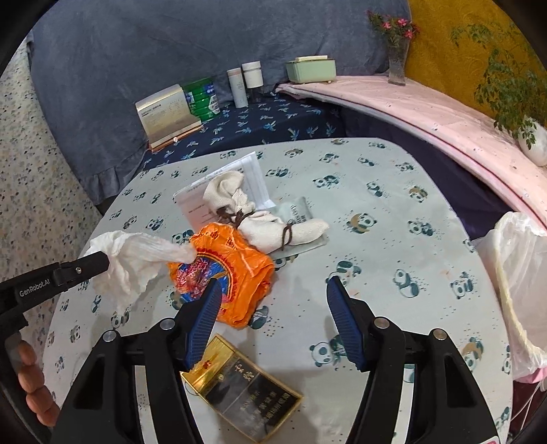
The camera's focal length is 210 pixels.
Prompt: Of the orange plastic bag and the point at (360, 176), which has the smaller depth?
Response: orange plastic bag

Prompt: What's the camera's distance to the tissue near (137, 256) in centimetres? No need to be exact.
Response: 17

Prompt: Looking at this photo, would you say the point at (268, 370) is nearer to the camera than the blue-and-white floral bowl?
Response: not in view

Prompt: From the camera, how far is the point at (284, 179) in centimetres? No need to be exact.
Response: 32

